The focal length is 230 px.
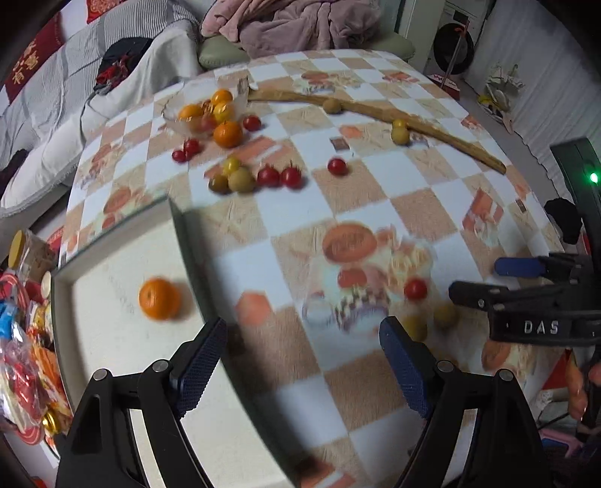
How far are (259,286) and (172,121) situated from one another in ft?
0.761

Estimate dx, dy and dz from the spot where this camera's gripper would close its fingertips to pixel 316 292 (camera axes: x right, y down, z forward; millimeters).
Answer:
(12, -4, 66)

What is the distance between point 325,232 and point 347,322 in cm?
8.6

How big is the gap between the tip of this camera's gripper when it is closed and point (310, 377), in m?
0.076

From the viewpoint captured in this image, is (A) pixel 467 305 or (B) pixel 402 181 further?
(B) pixel 402 181

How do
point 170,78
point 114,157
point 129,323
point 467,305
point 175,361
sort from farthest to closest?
1. point 170,78
2. point 114,157
3. point 129,323
4. point 467,305
5. point 175,361

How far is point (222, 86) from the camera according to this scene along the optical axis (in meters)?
0.275

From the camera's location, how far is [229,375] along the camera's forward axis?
15.1 cm

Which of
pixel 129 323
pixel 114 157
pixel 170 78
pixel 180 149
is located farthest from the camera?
pixel 170 78

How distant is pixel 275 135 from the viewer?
0.879ft

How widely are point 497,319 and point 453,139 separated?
30.8cm

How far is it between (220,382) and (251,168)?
221mm

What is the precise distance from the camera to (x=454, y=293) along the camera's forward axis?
148 mm

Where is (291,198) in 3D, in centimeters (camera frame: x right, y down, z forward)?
(-1.1, -6.0, 23.1)

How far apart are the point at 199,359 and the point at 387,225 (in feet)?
0.669

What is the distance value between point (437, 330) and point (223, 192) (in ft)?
0.832

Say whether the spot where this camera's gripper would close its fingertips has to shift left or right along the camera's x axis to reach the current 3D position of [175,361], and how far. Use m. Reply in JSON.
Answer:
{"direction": "left", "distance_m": 0.045}

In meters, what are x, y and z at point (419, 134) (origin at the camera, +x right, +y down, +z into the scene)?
(0.174, -0.181, 0.280)

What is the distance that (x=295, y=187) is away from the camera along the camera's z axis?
23.7 cm

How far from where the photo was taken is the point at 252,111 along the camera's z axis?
291 mm

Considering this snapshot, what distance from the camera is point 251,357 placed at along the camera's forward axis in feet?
0.577

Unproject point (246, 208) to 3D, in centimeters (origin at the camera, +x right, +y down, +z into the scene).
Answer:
(-5.6, -4.9, 22.7)

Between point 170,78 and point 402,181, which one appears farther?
point 170,78

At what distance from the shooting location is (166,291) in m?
0.164

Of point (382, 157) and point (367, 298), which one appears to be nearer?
point (367, 298)

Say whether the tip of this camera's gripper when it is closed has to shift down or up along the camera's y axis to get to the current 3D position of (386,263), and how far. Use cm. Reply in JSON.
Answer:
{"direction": "up", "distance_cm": 2.8}

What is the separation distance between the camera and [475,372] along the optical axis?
0.163 meters
